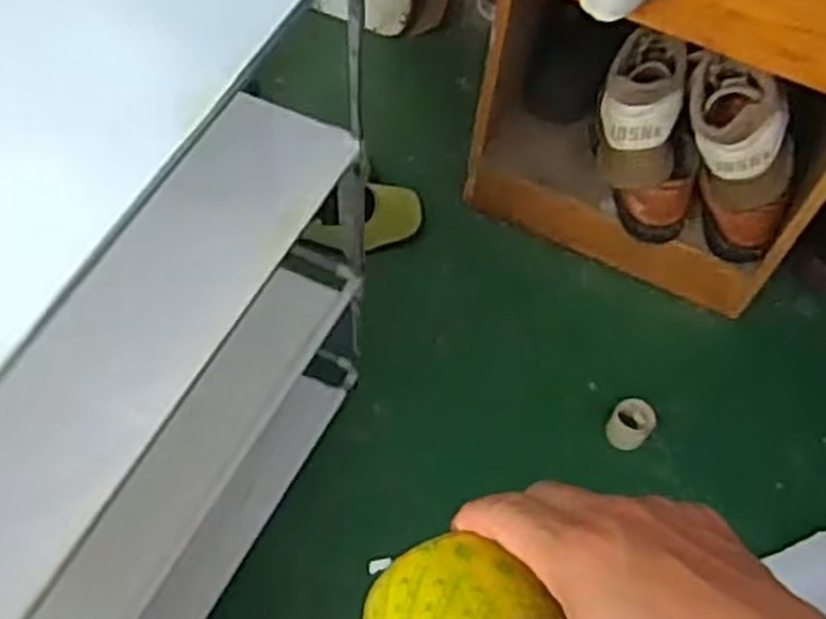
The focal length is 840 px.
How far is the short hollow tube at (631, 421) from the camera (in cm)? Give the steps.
Edge pixels: (630, 397), (630, 451)
Real size ≈ 6.2 cm
Apparent size = 451 − 397 = 54 px
Depth = focal length × real size / apparent size = 840 × 6.2 / 54 = 96.4 cm
